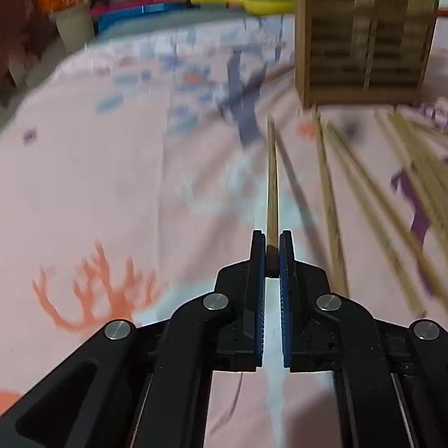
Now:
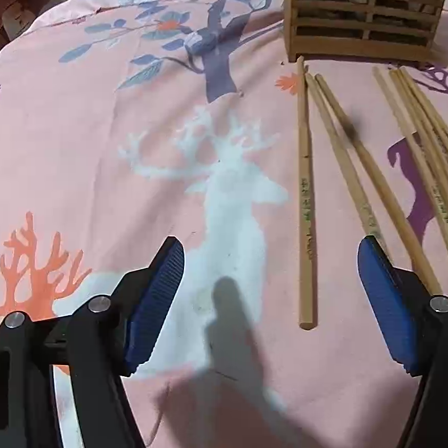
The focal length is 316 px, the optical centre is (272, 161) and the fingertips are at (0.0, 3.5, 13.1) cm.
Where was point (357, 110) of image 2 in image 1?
[364, 149]
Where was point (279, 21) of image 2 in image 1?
[290, 73]
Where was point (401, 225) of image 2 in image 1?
[406, 235]
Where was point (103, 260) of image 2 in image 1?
[177, 277]
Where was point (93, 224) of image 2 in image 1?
[161, 249]
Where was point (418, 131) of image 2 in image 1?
[414, 162]
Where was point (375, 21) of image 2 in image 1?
[374, 72]
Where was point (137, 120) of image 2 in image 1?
[184, 165]
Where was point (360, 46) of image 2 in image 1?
[362, 93]
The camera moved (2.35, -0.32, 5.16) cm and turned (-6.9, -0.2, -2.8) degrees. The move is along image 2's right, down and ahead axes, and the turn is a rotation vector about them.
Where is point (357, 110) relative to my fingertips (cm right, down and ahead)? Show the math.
Same point in image 1: (364, 149)
Lens distortion: too large to triangulate
Depth by eye ≈ 22.5 cm
Right of the camera ≈ 6.2 cm
Down from the camera ≈ -3.7 cm
Offset = (right, down, depth) - fingertips = (6.2, -3.7, 22.5) - (0.0, 3.5, 13.1) = (6.2, -7.2, 9.4) cm
Between the fingers? no
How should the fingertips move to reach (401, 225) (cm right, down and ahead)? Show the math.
Same point in image 1: (406, 235)
Lens distortion: too large to triangulate
Depth by eye ≈ 15.9 cm
Right of the camera ≈ 7.0 cm
Down from the camera ≈ 3.5 cm
Offset = (right, down, depth) - fingertips = (7.0, 3.5, 15.9) - (0.0, 3.5, 13.1) = (7.0, 0.0, 2.8) cm
Between the fingers? no
